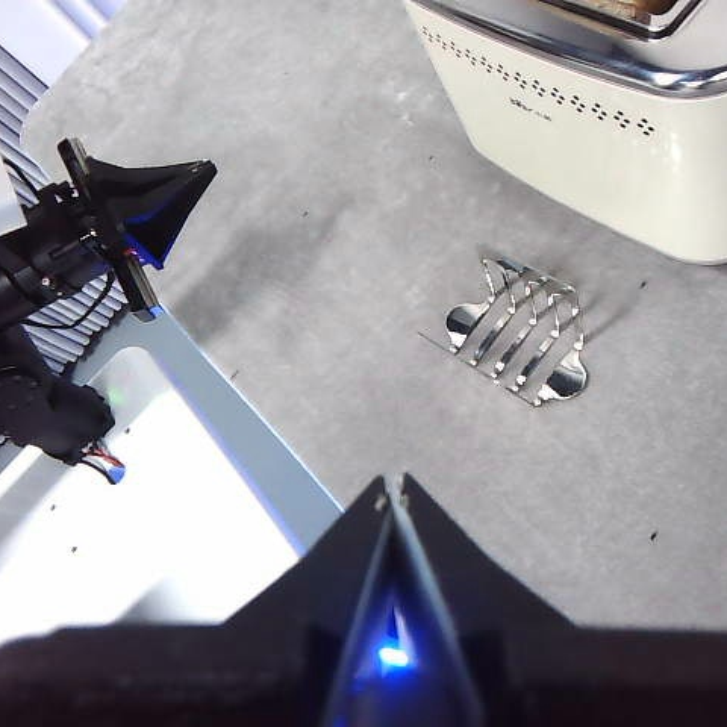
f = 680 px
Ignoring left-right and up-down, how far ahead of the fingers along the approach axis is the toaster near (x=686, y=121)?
22.7 cm forward.
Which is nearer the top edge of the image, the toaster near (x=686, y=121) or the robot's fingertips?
The toaster near (x=686, y=121) is nearer the top of the image than the robot's fingertips.
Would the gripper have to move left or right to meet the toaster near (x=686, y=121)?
I'd say right.
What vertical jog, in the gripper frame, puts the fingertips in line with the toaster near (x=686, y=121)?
Shift 6.1 cm up.
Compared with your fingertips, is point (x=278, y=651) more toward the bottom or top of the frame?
Point (x=278, y=651) is closer to the bottom edge than the fingertips.
